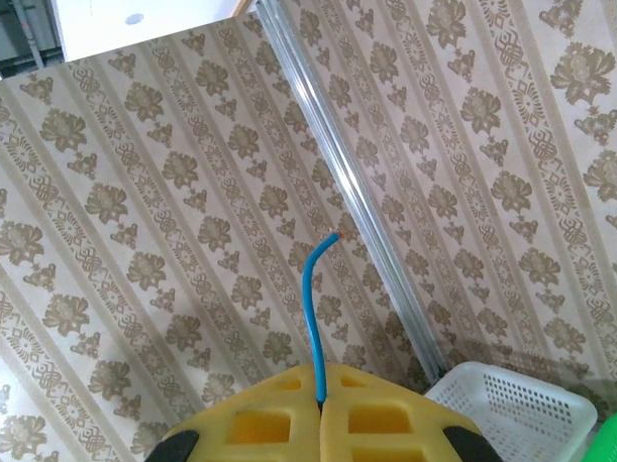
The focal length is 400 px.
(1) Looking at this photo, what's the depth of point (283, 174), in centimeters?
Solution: about 84.3 centimetres
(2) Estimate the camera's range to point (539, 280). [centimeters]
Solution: about 64.0 centimetres
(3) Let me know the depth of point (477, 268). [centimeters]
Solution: about 74.0 centimetres
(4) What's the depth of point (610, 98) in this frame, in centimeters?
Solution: about 44.3 centimetres
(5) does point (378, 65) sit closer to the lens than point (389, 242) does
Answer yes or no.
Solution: yes
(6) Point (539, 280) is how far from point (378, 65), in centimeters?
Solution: about 46.0 centimetres
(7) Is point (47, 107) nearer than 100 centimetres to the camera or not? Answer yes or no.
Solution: yes
